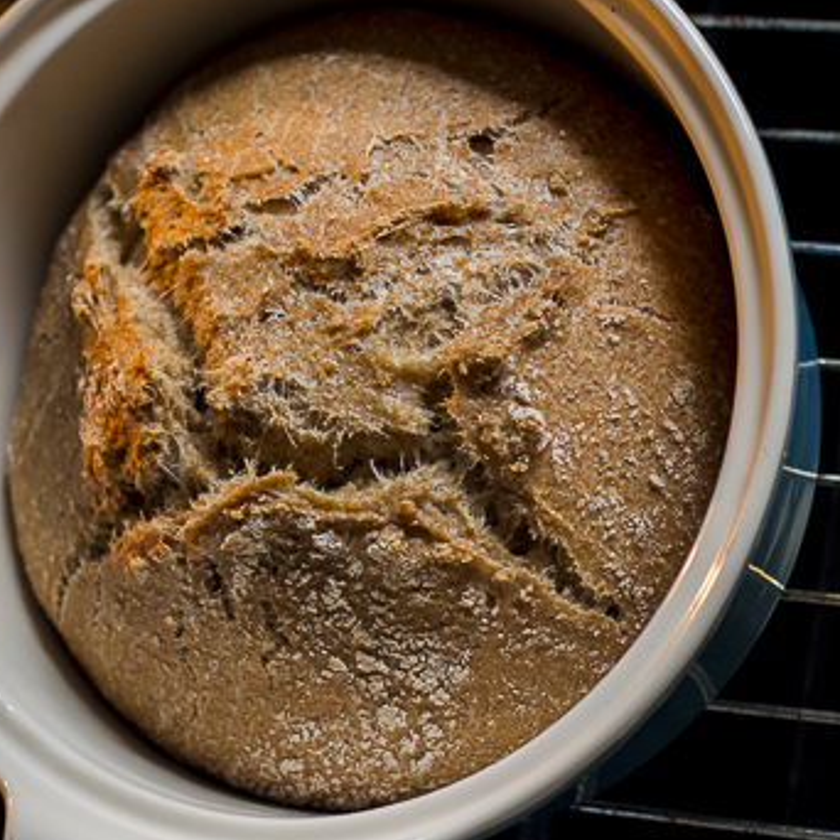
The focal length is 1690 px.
(1) depth of the round bread loaf
Answer in a sentence.
Solution: That's 0.406 m.
(2) How far does the surface at [283, 404] sit from the round bread loaf @ [372, 406]? Answer in a sentence.
Solution: I'd say 0.021 m.
(3) Tell me how far it is between the surface at [396, 362] and the surface at [504, 654]. Tell me briefly.
Solution: Straight line: 0.074 m.
(4) Estimate the distance from the camera to the surface at [354, 97]. Tell me briefly.
Solution: Roughly 0.441 m.
(5) Is the surface at [504, 654] nearer than 0.96 m to the camera or not? Reply YES or NO.
Solution: YES
